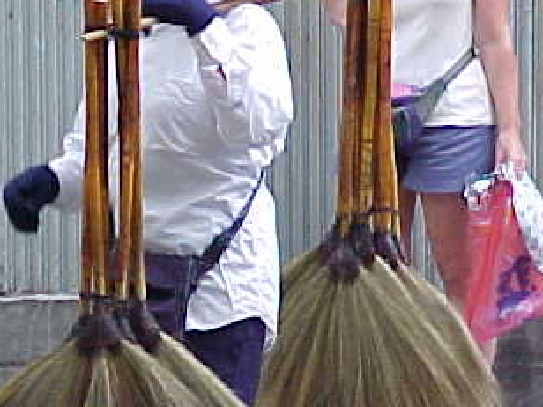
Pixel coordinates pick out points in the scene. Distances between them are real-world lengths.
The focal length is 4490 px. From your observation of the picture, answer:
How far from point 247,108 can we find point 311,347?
0.75m

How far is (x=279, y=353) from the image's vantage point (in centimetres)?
882

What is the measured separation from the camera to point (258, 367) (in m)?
8.64

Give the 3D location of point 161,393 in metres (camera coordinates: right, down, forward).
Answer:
(-0.18, 0.32, 7.46)

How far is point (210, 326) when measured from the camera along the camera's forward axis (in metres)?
8.50

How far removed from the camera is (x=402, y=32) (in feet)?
39.8

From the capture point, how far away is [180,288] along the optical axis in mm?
8453

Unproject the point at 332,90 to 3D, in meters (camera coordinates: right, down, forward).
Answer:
(0.18, -0.33, 13.15)

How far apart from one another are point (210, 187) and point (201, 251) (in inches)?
4.8

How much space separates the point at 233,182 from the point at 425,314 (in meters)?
0.47

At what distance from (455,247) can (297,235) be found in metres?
1.01

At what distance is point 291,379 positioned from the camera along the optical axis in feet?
28.8

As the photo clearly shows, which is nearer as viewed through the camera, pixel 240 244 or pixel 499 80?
pixel 240 244

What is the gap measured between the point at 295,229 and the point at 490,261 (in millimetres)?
1353

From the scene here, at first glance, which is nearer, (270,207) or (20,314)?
(270,207)

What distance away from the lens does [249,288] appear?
336 inches

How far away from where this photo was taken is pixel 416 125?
12023 mm

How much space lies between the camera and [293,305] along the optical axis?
8.86 meters

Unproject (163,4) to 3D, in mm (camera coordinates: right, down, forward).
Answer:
(-186, -343, 7714)

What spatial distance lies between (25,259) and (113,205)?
521 centimetres

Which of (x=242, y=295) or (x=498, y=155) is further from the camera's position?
(x=498, y=155)
